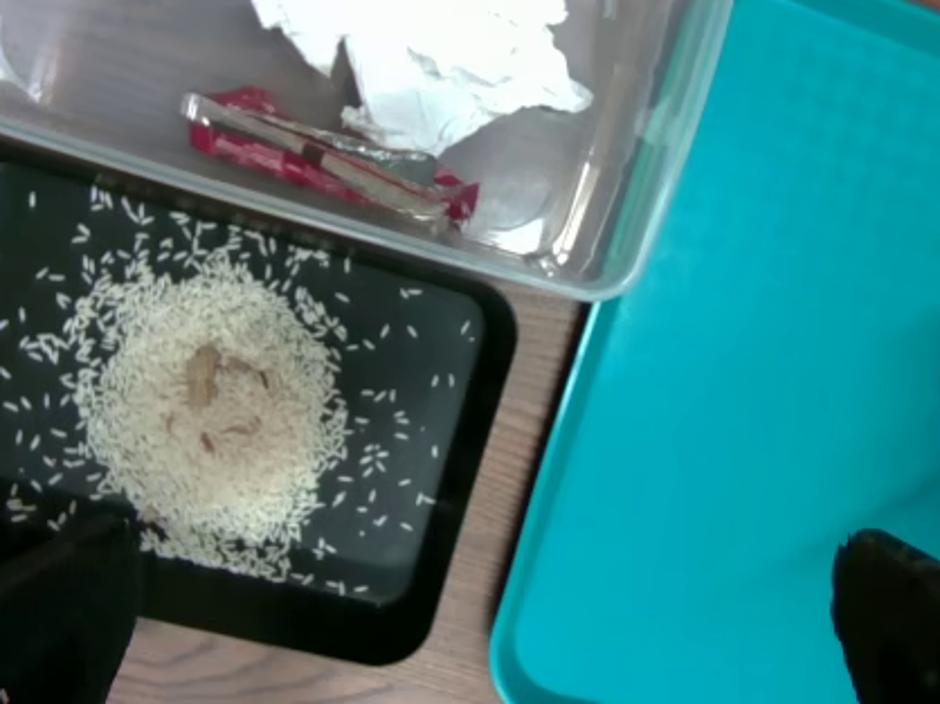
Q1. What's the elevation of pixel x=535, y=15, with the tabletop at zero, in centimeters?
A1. roughly 2.3 centimeters

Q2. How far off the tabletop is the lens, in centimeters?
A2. roughly 36.6 centimeters

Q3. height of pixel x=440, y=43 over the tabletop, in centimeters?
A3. roughly 3.2 centimeters

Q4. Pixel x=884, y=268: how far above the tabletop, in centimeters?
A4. roughly 0.0 centimeters

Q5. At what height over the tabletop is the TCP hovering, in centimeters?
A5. roughly 27.4 centimeters

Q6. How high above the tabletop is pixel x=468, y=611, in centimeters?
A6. roughly 0.0 centimeters

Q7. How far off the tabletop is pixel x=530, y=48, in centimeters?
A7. roughly 2.0 centimeters

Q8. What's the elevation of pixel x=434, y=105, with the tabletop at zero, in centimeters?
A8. roughly 2.4 centimeters

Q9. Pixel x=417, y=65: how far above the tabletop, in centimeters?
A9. roughly 2.8 centimeters

